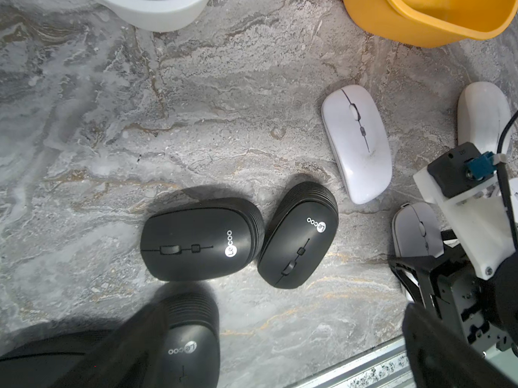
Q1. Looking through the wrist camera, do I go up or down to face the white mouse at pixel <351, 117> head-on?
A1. up

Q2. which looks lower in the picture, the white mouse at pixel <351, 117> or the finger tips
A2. the finger tips

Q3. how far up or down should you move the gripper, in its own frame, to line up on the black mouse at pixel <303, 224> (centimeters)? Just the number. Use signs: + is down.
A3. +4.5

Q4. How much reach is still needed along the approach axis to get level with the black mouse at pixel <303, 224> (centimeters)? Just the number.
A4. 11.8

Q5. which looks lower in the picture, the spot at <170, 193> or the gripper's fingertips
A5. the gripper's fingertips

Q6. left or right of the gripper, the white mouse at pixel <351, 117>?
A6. right

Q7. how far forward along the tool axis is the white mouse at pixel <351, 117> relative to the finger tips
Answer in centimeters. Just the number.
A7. 17.0

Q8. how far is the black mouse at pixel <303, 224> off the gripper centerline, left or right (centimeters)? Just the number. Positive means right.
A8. +1.5

